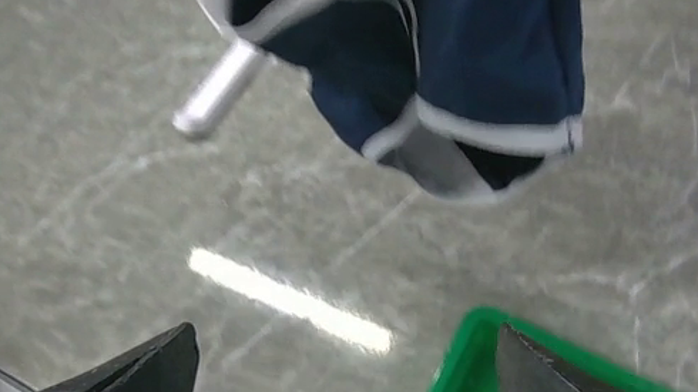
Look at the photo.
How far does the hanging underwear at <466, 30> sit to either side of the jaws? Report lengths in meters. right by 0.041 m
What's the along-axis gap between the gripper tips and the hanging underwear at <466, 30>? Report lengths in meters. 0.110 m
